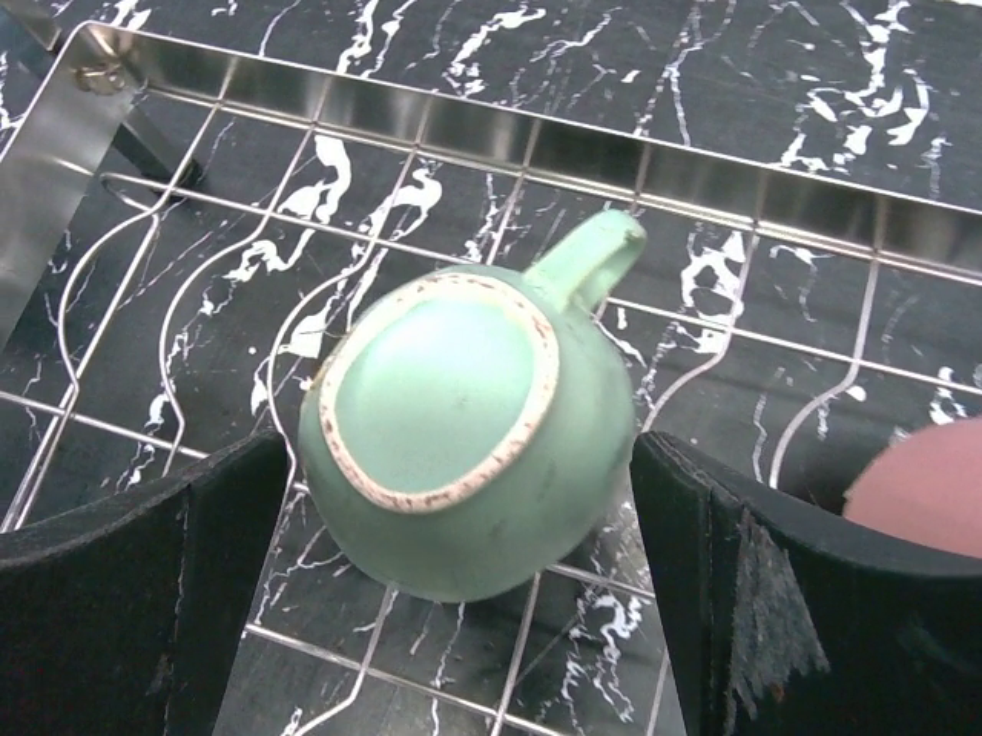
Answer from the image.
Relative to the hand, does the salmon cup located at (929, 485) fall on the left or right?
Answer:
right
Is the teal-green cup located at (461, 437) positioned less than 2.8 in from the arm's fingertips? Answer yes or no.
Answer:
yes
